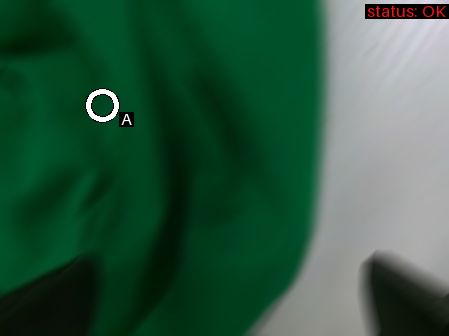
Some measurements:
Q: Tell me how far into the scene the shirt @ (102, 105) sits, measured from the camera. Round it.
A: 17 centimeters.
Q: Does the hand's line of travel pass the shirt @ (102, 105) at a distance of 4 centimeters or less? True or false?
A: False.
